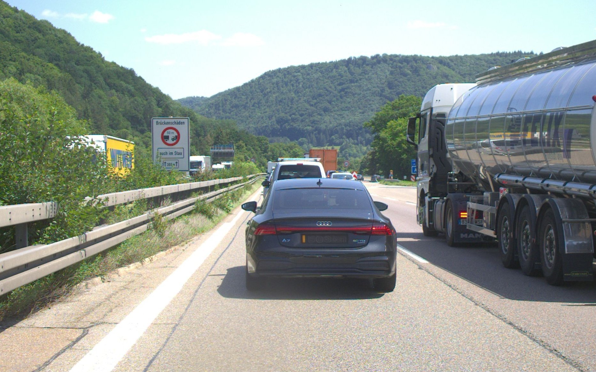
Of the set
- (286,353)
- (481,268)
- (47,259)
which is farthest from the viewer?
(481,268)

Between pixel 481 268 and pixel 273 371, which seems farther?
pixel 481 268

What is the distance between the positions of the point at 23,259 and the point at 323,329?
299cm

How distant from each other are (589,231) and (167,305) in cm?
527

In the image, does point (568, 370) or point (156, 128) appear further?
point (156, 128)

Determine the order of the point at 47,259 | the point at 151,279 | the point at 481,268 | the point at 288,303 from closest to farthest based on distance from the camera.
the point at 47,259
the point at 288,303
the point at 151,279
the point at 481,268

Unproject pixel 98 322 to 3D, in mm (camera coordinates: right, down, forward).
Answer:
(-2017, 1370, 11091)

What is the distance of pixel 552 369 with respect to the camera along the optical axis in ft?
28.2

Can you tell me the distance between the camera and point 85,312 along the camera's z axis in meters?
11.8

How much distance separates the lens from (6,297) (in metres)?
9.20

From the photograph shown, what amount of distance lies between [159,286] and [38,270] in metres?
3.96

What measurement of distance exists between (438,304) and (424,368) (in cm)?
420

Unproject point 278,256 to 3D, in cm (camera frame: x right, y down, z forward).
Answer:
(-22, 80, 1253)

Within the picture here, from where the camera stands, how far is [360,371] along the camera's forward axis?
8.58 metres

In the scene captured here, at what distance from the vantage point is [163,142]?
40.9 metres

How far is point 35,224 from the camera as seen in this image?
1120 cm

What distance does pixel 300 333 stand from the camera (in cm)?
1047

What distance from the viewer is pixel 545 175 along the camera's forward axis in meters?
16.9

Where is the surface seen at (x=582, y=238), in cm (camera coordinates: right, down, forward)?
(352, 65, 1359)

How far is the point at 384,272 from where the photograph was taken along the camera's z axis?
12.5m

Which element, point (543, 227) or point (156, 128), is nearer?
point (543, 227)

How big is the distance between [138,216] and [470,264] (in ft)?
18.1

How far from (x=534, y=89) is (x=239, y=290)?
6213 millimetres
